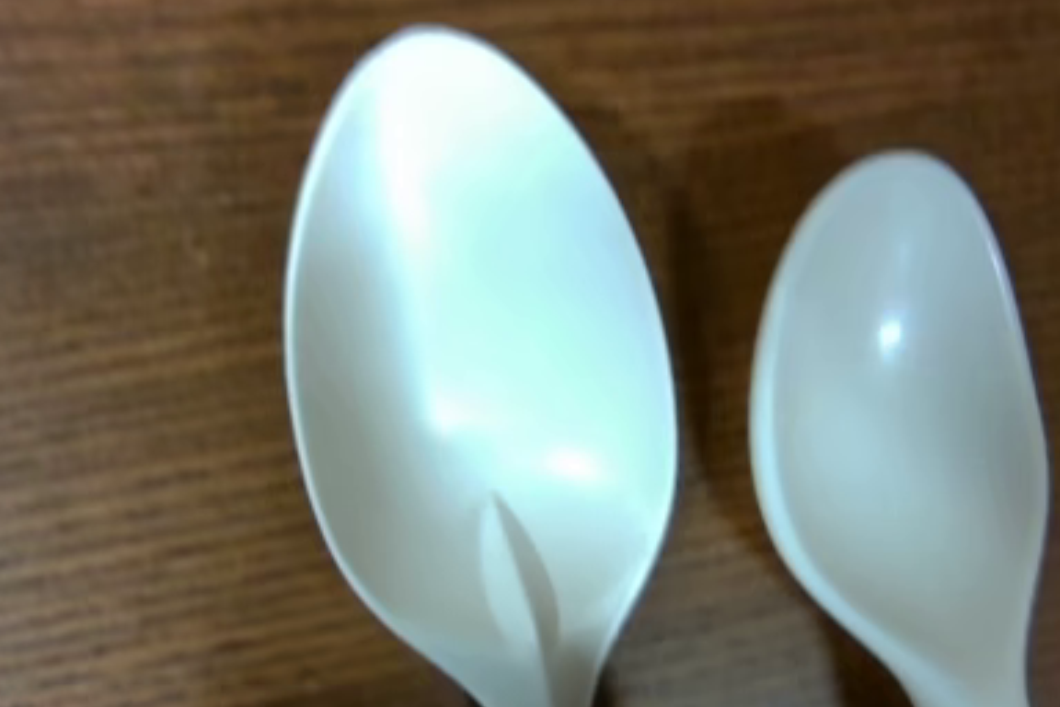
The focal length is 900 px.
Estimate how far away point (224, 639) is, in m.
0.098
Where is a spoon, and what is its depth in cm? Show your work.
Location: (481, 390)
Endpoints: (325, 531), (673, 473)
Size in pixels = √((673 − 325)² + (531 − 473)²) = 353 px
Real size ≈ 3.5 cm
Distance = focal length × real size ÷ size in pixels = 900 × 3.5 ÷ 353 = 8.9 cm
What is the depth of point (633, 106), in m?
0.099
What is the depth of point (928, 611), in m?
0.096
